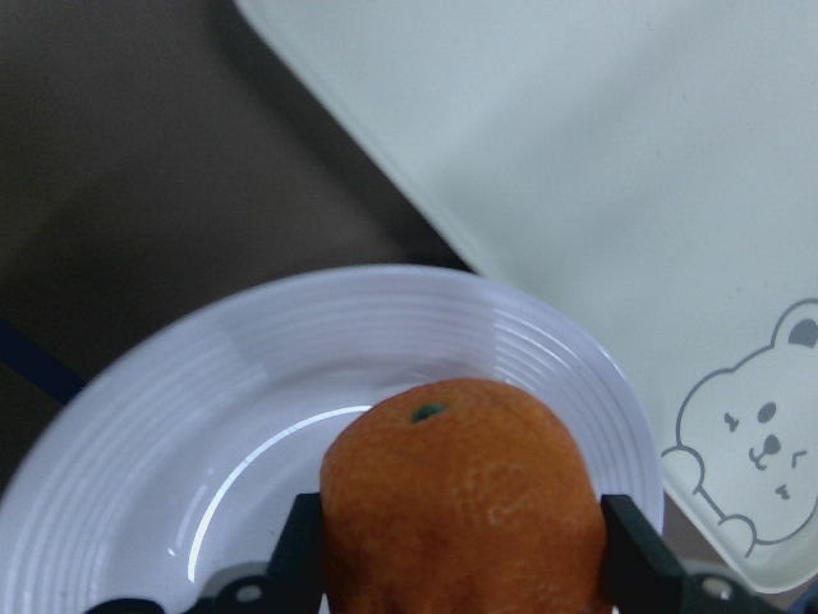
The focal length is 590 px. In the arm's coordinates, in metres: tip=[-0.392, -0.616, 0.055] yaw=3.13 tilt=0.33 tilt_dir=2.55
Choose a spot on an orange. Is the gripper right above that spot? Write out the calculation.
Orange: pixel (458, 499)
Where the gripper would land: (410, 438)
Error right in the image: about -0.011 m (measured in the arm's xy plane; from this camera angle, the point appears right of the landing spot)
Error up in the image: about 0.029 m (measured in the arm's xy plane; from this camera angle, the point appears below the landing spot)
Image right, in the arm's axes = (cos(yaw), sin(yaw)) = (cos(3.13), sin(3.13)) = (-1.000, 0.012)
Image up, in the arm's axes = (-sin(yaw), cos(yaw)) = (-0.012, -1.000)
Move = error right * image right + error up * image up = -0.011 * (-1.000, 0.012) + 0.029 * (-0.012, -1.000) = (0.011, -0.029) m
Target = tip + move = (-0.392, -0.616) + (0.011, -0.029) = (-0.381, -0.645) m
Distance to move = sqrt(0.011^2 + (-0.029)^2) = 0.031 m
Lined up (within 0.02 m)? 0.031 >= 0.02, so no
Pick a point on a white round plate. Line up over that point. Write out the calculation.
White round plate: pixel (162, 480)
Where the gripper would land: (410, 438)
Error right in the image: about -0.079 m
Error up in the image: about 0.002 m
Image right, in the arm's axes = (cos(yaw), sin(yaw)) = (cos(3.13), sin(3.13)) = (-1.000, 0.012)
Image up, in the arm's axes = (-sin(yaw), cos(yaw)) = (-0.012, -1.000)
Move = error right * image right + error up * image up = -0.079 * (-1.000, 0.012) + 0.002 * (-0.012, -1.000) = (0.079, -0.003) m
Target = tip + move = (-0.392, -0.616) + (0.079, -0.003) = (-0.313, -0.619) m
Distance to move = sqrt(0.079^2 + (-0.003)^2) = 0.079 m
Lined up to begin with (within 0.02 m)? 0.079 >= 0.02, so no
